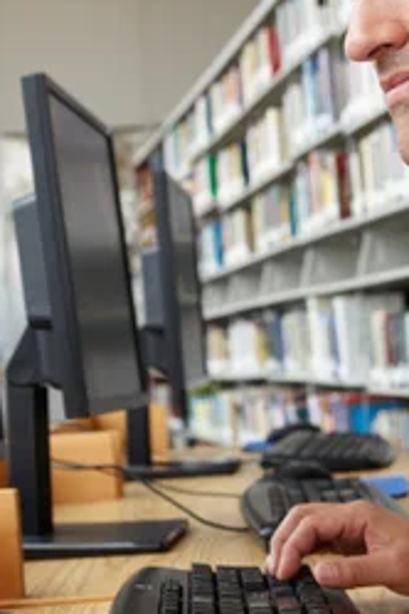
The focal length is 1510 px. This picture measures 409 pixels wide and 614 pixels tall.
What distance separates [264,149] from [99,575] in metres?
5.06

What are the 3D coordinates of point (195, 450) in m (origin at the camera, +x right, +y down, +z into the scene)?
(-0.02, 0.31, 3.33)

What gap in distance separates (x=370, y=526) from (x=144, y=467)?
4.90ft

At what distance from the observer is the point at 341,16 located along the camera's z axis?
16.0ft

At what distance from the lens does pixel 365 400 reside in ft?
17.2

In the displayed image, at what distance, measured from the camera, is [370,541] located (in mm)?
1225

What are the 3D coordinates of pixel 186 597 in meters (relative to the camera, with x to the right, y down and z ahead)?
(-0.01, 0.21, 1.10)

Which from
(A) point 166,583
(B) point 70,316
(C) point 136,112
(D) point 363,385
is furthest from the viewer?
(C) point 136,112

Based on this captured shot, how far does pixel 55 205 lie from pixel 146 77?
7000mm

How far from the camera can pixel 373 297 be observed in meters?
5.21

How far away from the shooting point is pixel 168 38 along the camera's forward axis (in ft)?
28.2

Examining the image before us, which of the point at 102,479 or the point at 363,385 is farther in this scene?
the point at 363,385

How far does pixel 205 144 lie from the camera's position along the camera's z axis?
762 centimetres

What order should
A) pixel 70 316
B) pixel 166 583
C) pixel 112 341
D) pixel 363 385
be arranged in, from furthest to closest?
1. pixel 363 385
2. pixel 112 341
3. pixel 70 316
4. pixel 166 583

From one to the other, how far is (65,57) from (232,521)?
682cm

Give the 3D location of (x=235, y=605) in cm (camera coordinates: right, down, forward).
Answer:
(2, 21, 107)

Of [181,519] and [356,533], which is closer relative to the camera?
[356,533]

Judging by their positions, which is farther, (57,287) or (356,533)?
(57,287)

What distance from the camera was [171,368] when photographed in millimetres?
3009

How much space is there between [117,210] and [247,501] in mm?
632

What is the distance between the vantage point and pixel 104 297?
77.7 inches

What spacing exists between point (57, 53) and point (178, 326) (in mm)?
5719

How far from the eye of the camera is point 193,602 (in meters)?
1.07
